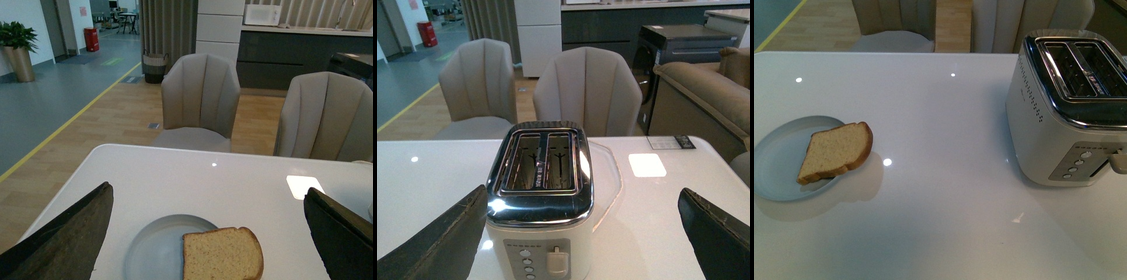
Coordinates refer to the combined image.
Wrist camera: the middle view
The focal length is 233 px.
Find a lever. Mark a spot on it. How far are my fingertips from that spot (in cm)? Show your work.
Where the fingertips would meet: at (581, 195), depth ≈ 10.0 cm
Lever: at (556, 259), depth ≈ 29.0 cm
Forward = object depth − fingertip depth = 29.0 − 10.0 = 19.0 cm
Right of the fingertips ≈ -1.6 cm
Down from the fingertips ≈ 12.4 cm
Distance = √(forward² + right² + down²) = √(19.0² + (-1.6)² + 12.4²) = 22.7 cm
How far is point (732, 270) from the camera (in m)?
0.07
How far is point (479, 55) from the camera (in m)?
1.36
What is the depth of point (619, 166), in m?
0.65
